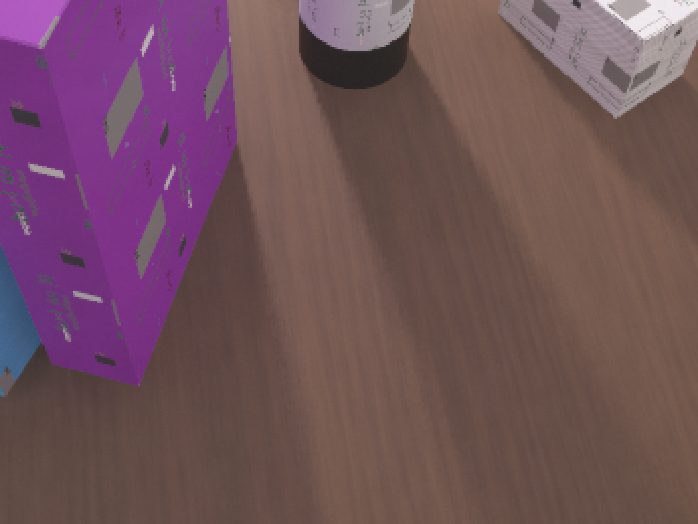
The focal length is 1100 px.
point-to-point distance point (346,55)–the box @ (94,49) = 12.1 inches.
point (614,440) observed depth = 24.8 inches.
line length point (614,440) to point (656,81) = 10.2 inches.
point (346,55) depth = 28.4 inches.
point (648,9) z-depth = 27.4 inches.
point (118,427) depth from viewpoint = 24.5 inches.
